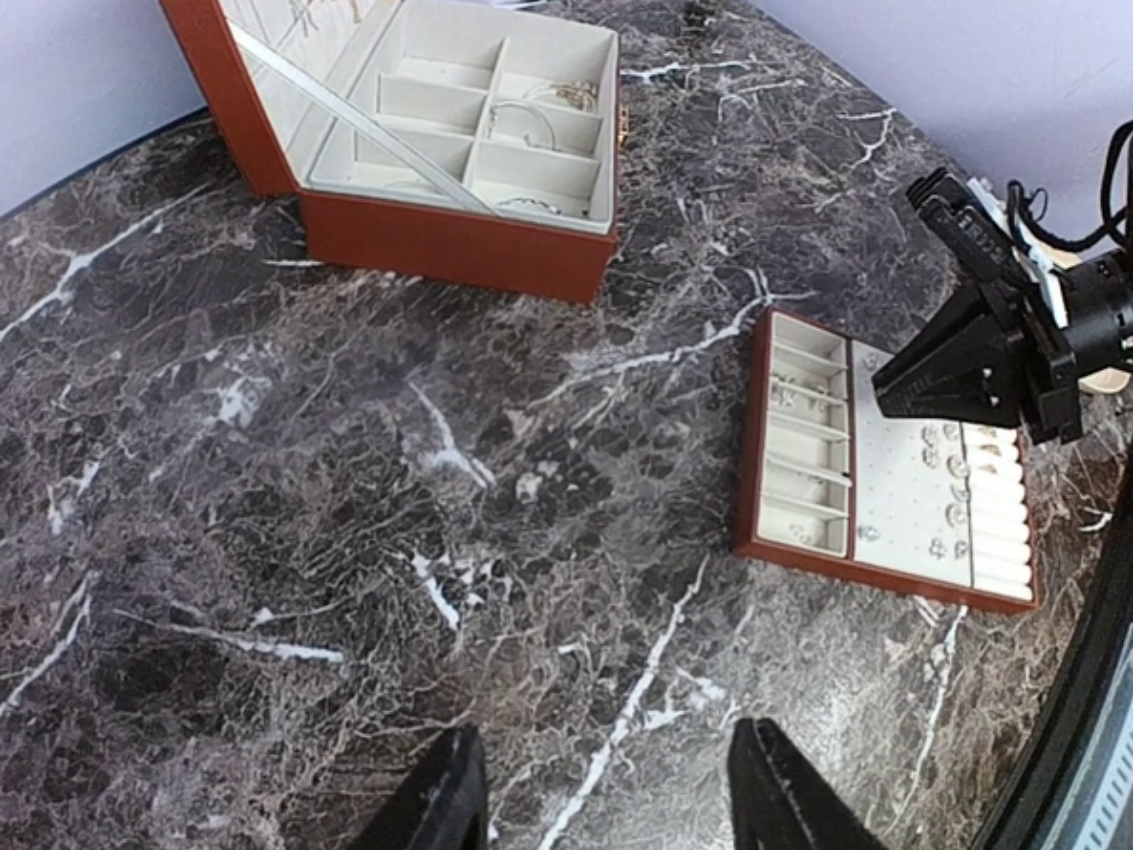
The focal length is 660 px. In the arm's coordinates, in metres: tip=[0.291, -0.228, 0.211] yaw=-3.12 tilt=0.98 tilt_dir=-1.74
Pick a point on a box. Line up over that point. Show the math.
Box: pixel (910, 507)
Spot straight below the gripper: (492, 753)
Gap right in the image ≈ 0.229 m
Gap up in the image ≈ 0.124 m
Image right, in the arm's axes = (cos(yaw), sin(yaw)) = (cos(-3.12), sin(-3.12)) = (-1.000, -0.022)
Image up, in the arm's axes = (-sin(yaw), cos(yaw)) = (0.022, -1.000)
Move = gap right * image right + gap up * image up = 0.229 * (-1.000, -0.022) + 0.124 * (0.022, -1.000) = (-0.226, -0.129) m
Goal = tip + move = (0.291, -0.228) + (-0.226, -0.129) = (0.065, -0.357) m
Length of the move = sqrt((-0.226)^2 + (-0.129)^2) = 0.260 m
Lined up already (within 0.02 m)? 0.260 >= 0.02, so no
